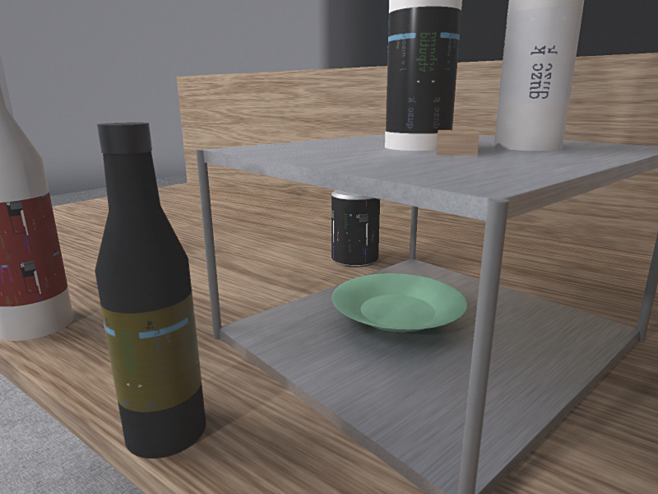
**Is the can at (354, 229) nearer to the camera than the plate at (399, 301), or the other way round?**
the plate

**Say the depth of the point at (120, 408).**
12.9 inches

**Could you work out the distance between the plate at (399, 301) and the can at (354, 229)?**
6.5 inches

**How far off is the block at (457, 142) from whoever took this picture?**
14.9 inches

